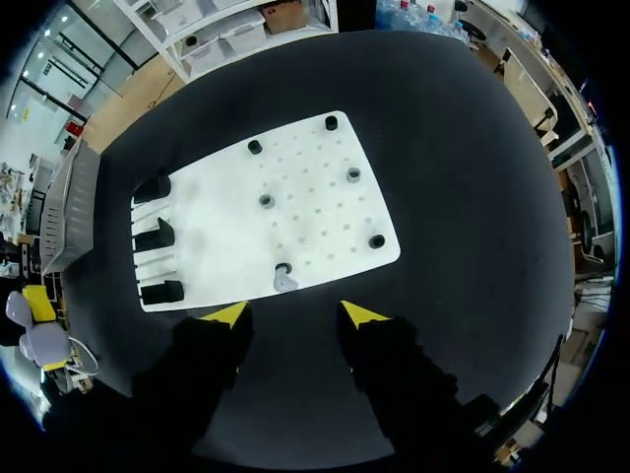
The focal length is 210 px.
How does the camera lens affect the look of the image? Wide-angle fisheye distortion with dark corners.
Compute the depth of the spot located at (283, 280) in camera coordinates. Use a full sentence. Relative to the camera, the spot located at (283, 280) sits at a depth of 14.5 cm.
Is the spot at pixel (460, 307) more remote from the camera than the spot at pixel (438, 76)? Nope.
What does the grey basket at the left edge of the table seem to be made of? Plastic.
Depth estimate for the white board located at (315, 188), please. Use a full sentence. The white board located at (315, 188) sits 18.4 cm from the camera.
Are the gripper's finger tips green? No, the finger tips are yellow.
